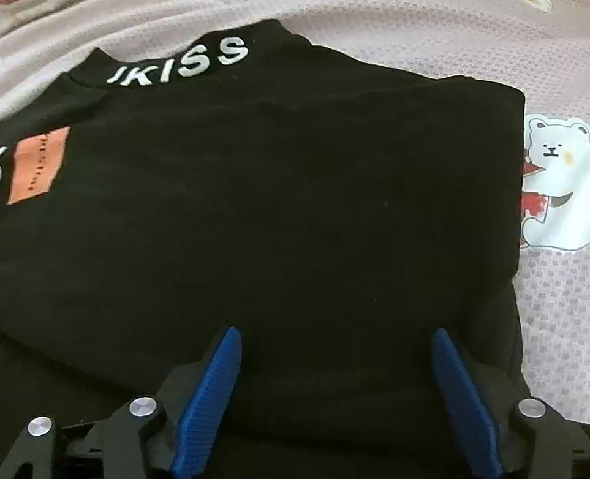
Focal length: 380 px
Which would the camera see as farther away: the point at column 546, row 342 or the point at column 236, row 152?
The point at column 236, row 152.
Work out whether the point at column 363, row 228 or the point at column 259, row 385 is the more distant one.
The point at column 363, row 228.
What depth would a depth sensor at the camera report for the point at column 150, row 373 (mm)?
115 mm.
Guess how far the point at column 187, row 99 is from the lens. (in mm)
186 mm.
